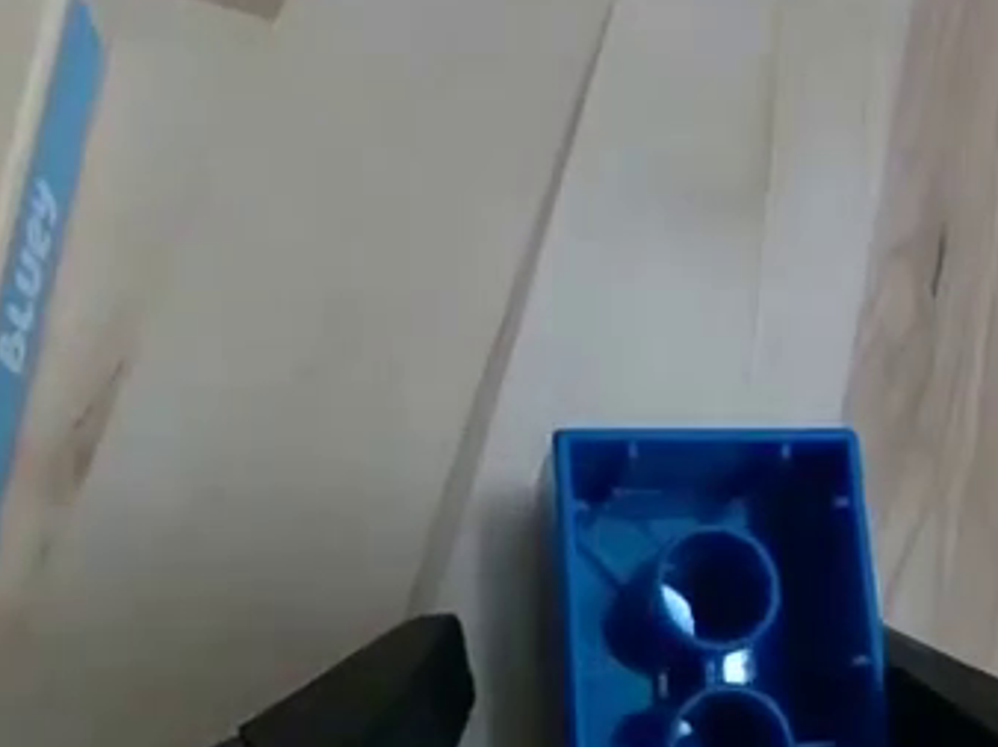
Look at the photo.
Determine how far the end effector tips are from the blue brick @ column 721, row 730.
1.6 centimetres.
